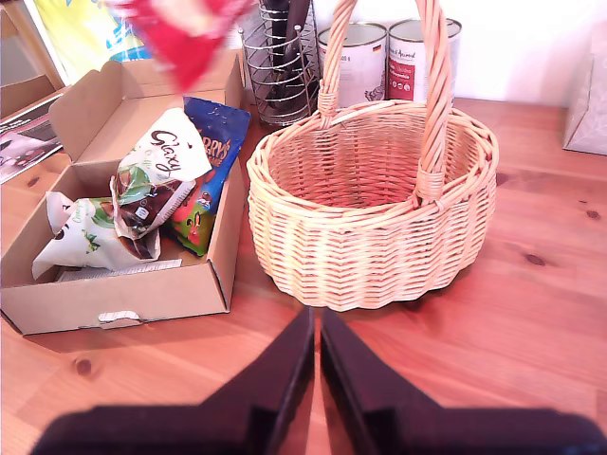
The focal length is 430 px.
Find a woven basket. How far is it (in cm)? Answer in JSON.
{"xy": [370, 238], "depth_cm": 30.0}
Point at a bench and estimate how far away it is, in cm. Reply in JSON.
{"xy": [531, 314], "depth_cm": 36.3}
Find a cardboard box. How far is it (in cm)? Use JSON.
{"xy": [128, 307], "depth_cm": 38.2}
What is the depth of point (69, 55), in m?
0.813
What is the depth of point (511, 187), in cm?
49.8
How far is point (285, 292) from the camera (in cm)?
37.9
